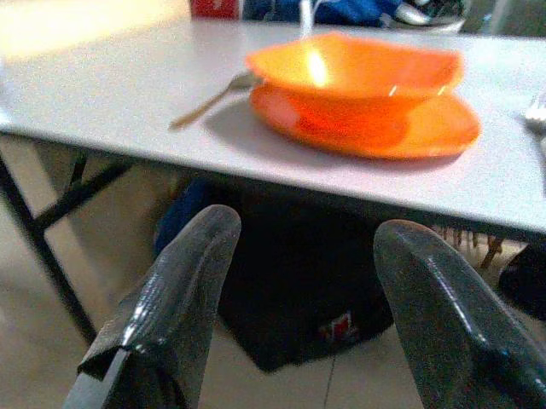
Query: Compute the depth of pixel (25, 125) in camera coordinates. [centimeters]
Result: about 34.2 centimetres
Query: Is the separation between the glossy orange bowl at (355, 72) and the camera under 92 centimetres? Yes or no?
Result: yes
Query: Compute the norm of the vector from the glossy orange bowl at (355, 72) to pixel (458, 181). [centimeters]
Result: about 17.4 centimetres
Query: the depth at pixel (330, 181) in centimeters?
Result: about 26.6 centimetres
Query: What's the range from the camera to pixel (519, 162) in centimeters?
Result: about 29.3 centimetres
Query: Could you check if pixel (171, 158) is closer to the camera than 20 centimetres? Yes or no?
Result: no
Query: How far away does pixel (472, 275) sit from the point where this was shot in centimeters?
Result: about 6.9 centimetres
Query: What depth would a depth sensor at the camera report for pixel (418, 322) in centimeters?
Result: about 7.7 centimetres
